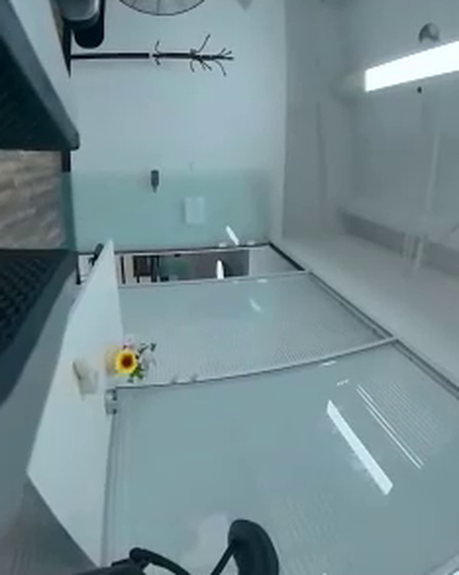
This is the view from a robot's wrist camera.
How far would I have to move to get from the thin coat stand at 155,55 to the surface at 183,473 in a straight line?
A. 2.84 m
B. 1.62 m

A.

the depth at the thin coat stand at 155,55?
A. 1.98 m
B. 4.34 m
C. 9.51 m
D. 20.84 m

A.

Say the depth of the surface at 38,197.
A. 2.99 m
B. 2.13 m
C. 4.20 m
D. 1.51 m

B.

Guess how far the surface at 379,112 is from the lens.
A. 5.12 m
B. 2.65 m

B.

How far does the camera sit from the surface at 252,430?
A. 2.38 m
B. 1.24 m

B.

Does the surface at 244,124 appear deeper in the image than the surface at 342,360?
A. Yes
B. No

A.

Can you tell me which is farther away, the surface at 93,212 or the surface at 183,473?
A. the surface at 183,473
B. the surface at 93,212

B.

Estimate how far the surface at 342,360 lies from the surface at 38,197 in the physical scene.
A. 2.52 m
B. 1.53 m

A.

